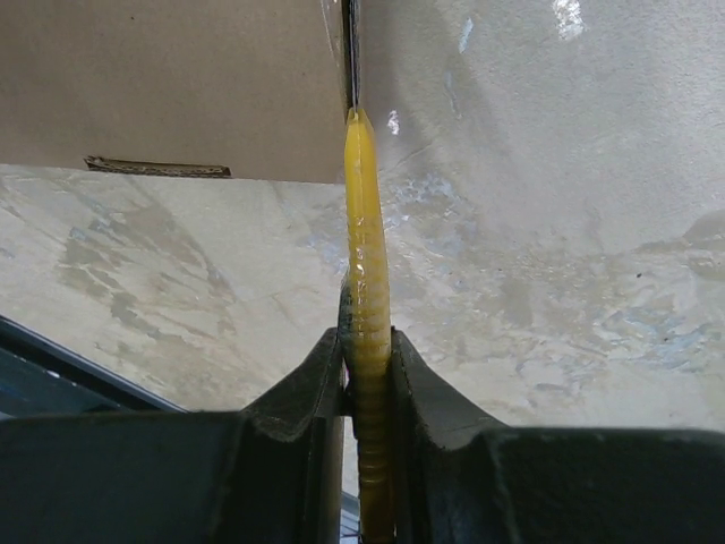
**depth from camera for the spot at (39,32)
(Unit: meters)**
0.116

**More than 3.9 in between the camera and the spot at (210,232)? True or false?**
true

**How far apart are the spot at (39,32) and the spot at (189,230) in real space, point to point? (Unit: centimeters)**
10.4

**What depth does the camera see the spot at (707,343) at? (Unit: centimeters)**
23.4

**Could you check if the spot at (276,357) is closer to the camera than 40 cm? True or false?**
true

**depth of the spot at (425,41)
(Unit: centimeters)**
13.8

